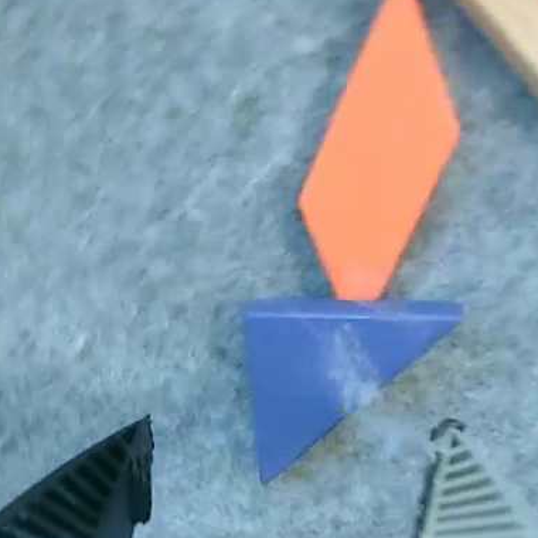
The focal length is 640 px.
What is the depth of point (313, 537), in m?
0.172
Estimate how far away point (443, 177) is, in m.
0.140
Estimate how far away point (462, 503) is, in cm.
9.2
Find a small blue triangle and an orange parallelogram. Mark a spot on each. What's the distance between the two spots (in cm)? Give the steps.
Small blue triangle: pixel (319, 354), depth ~ 14.0 cm
Orange parallelogram: pixel (391, 138), depth ~ 13.2 cm
Difference across the image ~ 4.7 cm
Depth difference = 14.0 - 13.2 = 0.8 cm
Straight-line distance = sqrt(difference across the image**2 + depth difference**2) = sqrt(4.7**2 + 0.8**2) = 4.8 cm
